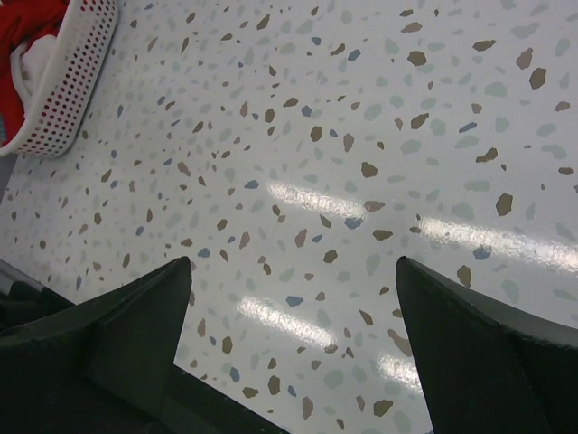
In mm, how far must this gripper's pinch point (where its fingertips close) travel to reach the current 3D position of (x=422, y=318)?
55

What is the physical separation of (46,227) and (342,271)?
20.56 inches

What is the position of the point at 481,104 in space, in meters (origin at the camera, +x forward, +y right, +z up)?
(0.331, 0.174, 0.111)

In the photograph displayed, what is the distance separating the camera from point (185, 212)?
0.46 meters

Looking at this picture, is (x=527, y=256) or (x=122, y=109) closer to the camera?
(x=527, y=256)

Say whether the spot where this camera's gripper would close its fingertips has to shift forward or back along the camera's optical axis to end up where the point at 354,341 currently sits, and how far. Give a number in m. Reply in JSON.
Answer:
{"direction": "forward", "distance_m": 0.191}

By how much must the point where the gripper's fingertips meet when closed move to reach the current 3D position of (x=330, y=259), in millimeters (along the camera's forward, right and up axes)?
(217, 37, -20)

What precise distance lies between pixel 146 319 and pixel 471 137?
1.065 ft

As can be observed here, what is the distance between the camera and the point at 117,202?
1.717 ft

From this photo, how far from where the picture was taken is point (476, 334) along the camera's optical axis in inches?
3.32

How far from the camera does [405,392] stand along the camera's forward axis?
1.028 ft

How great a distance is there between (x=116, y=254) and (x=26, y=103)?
277 mm

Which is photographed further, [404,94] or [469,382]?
[404,94]

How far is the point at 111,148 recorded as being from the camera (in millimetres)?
554

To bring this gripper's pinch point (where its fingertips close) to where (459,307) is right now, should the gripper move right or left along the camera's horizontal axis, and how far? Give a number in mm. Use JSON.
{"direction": "right", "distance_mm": 44}

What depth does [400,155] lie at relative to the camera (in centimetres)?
35.5

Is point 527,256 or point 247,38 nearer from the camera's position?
point 527,256

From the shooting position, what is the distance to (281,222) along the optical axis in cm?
39.9

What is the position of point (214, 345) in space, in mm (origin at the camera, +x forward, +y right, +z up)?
(406, -94, -141)

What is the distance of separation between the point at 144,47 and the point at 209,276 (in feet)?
1.31

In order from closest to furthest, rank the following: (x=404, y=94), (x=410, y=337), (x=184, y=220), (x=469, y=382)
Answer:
(x=469, y=382) → (x=410, y=337) → (x=404, y=94) → (x=184, y=220)

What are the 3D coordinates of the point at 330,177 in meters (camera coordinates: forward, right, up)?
(0.384, 0.036, 0.048)

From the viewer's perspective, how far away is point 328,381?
0.34m

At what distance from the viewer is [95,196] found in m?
0.55

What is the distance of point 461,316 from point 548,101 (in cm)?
30.9

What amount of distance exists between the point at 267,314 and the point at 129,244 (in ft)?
0.79

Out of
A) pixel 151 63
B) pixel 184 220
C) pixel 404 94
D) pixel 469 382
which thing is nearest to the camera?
pixel 469 382
